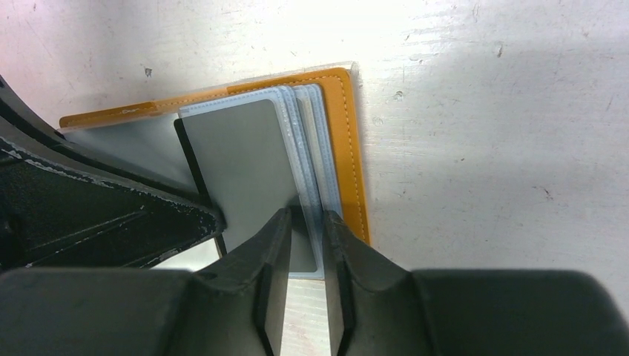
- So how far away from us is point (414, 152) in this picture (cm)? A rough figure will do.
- About 14 cm from the camera.
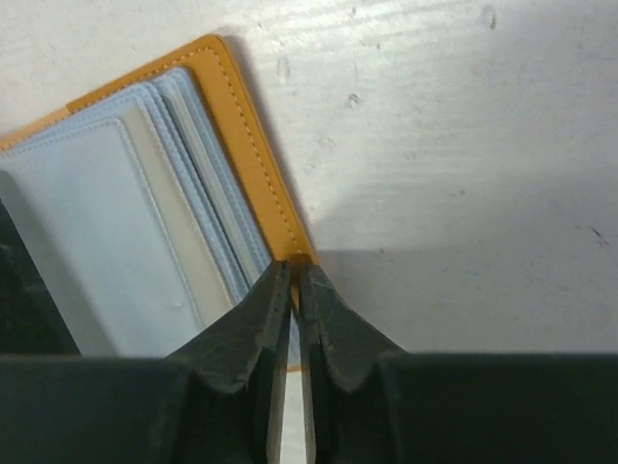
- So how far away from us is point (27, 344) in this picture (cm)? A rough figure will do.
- About 18 cm from the camera.
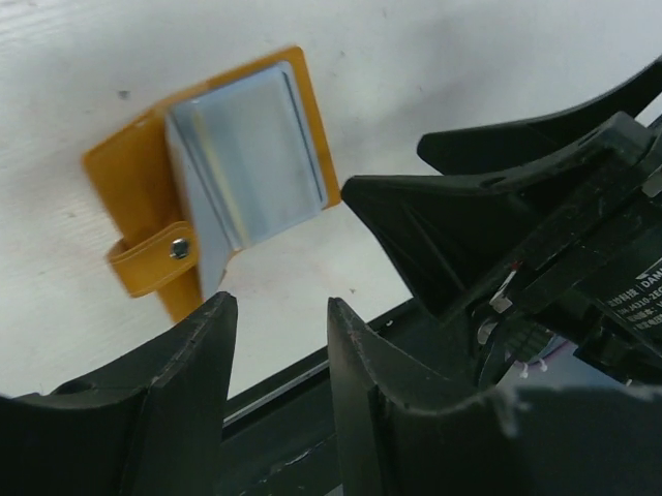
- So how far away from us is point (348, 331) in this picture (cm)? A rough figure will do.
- About 11 cm from the camera.
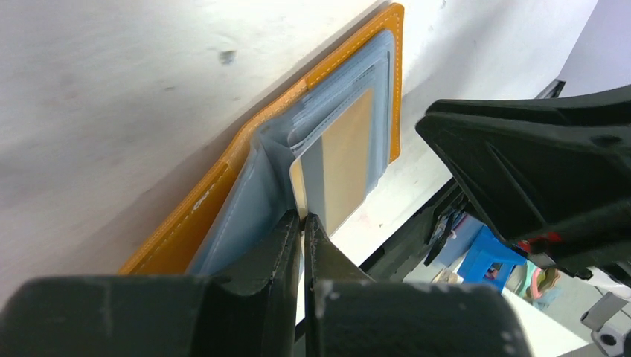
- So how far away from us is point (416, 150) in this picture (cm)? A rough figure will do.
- About 25 cm from the camera.
